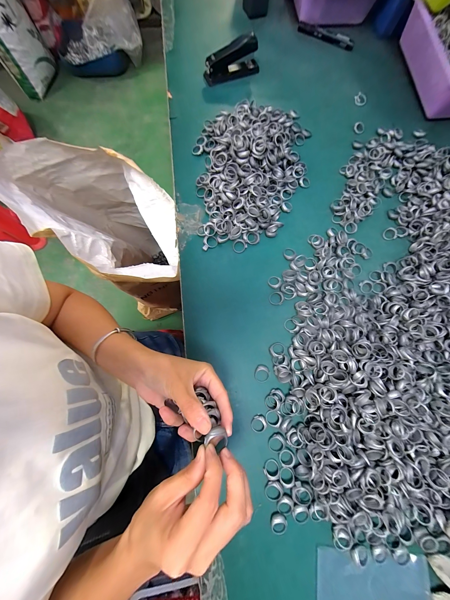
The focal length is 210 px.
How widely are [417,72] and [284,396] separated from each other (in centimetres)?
75.9

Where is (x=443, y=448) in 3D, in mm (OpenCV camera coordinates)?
(296, 202, 289)

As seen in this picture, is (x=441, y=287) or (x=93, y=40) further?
(x=93, y=40)

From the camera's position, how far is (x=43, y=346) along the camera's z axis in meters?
0.223

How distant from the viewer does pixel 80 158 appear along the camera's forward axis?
497mm

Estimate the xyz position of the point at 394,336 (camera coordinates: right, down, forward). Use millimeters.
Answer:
(263, 56, 331)

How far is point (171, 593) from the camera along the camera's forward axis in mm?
616

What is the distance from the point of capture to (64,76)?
1.494 meters

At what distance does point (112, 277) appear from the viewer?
37.0 cm

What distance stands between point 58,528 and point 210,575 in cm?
21.2

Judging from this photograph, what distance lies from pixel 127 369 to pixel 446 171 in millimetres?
664

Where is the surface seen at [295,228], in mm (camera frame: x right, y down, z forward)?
(133, -134, 402)

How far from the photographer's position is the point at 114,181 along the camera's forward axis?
1.870ft

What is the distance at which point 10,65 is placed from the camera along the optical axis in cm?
139.1

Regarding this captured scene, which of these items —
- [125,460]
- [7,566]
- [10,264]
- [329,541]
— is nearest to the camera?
[7,566]

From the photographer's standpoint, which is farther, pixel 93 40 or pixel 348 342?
pixel 93 40

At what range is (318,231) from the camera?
1.316 feet

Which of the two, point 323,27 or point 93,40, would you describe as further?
point 93,40

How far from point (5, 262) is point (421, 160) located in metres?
0.713

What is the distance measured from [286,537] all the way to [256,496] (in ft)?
0.198

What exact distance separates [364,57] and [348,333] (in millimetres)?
699

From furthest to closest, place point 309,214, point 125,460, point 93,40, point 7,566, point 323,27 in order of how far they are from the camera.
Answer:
1. point 93,40
2. point 323,27
3. point 309,214
4. point 125,460
5. point 7,566

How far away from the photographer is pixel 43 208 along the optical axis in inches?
19.00
